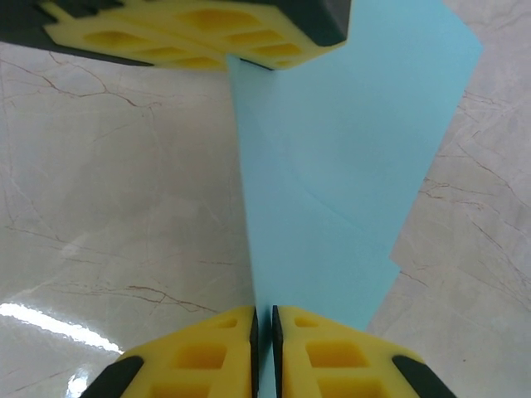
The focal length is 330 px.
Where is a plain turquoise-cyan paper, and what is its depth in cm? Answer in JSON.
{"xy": [342, 130], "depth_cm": 13.0}
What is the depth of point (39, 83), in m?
0.12
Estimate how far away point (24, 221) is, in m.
0.11
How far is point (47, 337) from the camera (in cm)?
10.9
